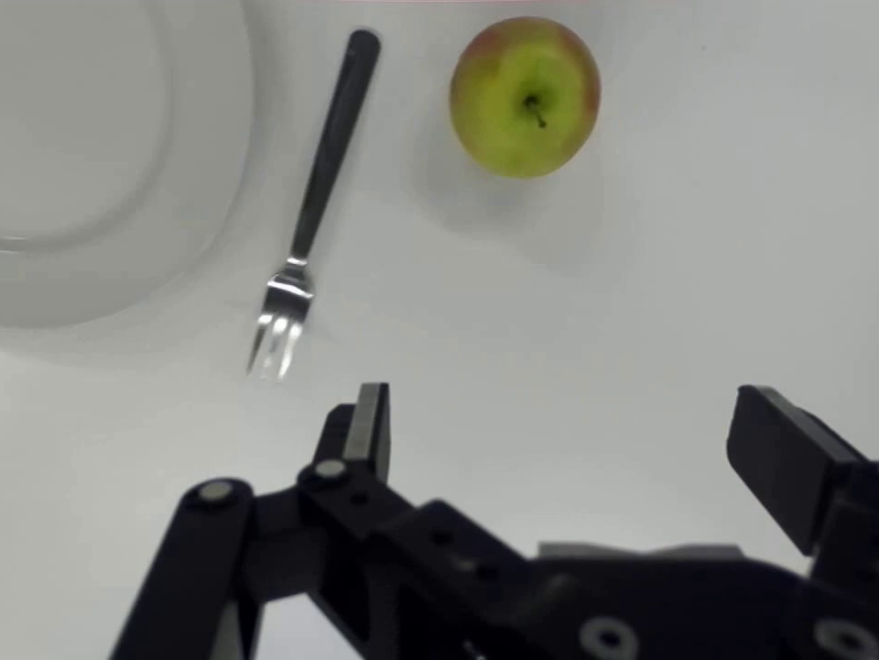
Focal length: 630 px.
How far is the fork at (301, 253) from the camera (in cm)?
34.6
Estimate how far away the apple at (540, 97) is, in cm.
26.9
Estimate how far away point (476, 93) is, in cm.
26.5
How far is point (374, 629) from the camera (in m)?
0.100
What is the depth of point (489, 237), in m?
0.347
